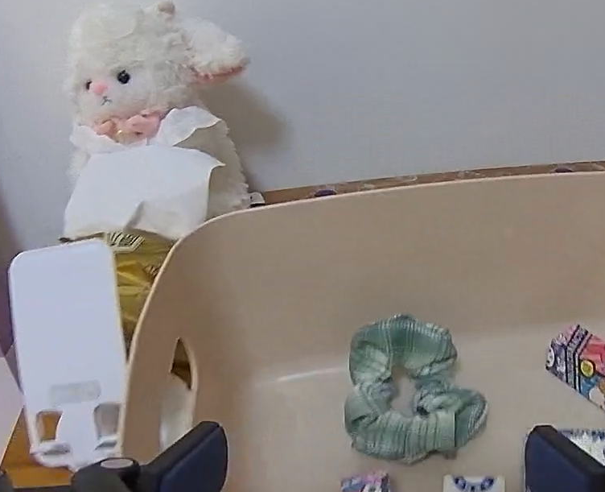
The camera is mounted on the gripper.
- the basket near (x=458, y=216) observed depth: 33.2 cm.
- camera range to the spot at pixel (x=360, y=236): 33.6 cm.
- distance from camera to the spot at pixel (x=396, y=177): 61.4 cm.
